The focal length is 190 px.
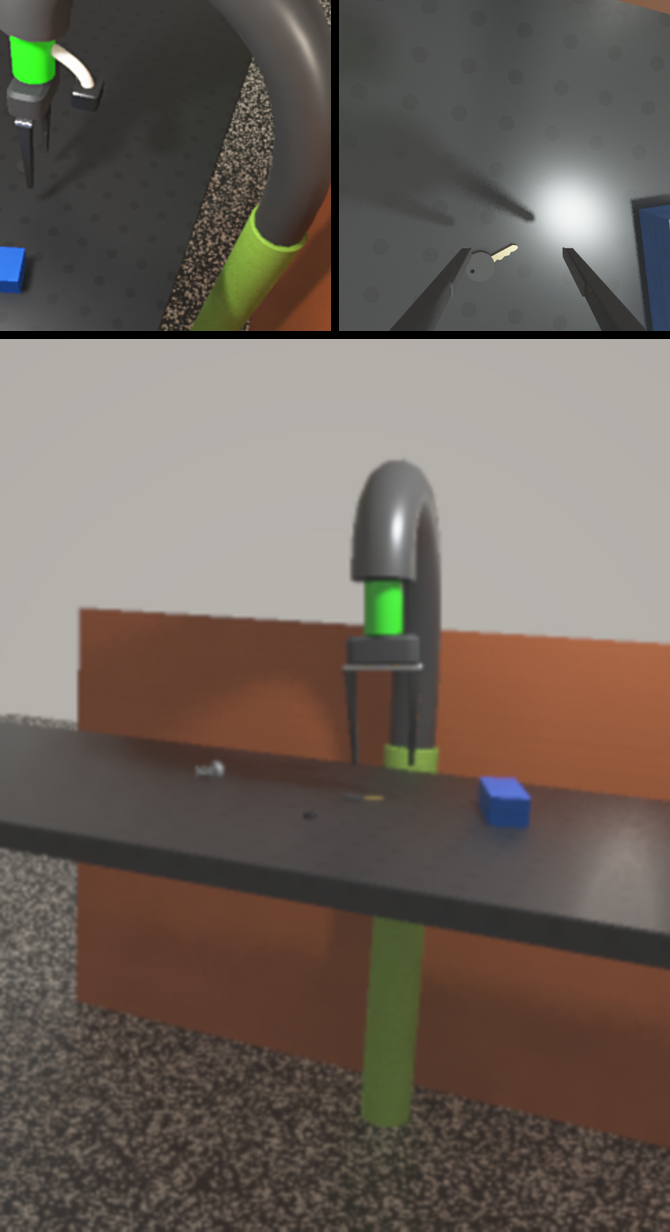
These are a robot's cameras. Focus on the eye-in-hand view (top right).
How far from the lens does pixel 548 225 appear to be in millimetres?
181

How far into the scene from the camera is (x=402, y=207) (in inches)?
7.10

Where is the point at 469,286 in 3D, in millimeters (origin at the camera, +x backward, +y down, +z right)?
(-182, 113, -32)

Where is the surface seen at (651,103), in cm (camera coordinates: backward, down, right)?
(-18.1, -6.1, 14.5)

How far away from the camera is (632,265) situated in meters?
0.183

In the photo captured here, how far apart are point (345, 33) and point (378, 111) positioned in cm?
7.4

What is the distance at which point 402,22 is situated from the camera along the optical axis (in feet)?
0.584

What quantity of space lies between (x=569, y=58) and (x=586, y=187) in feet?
0.407

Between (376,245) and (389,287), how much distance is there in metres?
0.040

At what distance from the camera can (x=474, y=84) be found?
7.05 inches

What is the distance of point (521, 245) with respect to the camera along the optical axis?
182 mm

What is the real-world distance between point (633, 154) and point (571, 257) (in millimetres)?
124

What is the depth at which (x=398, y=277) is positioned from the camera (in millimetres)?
181

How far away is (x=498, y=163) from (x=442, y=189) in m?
0.056

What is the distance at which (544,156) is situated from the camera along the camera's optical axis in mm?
180

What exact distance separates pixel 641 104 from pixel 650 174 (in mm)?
70

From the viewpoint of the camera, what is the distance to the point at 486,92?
7.06 inches

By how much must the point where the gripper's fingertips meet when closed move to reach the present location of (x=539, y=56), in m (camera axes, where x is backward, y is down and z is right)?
(-0.040, -0.166, 0.024)

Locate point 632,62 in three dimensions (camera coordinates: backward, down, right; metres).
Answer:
(-0.180, -0.100, 0.125)
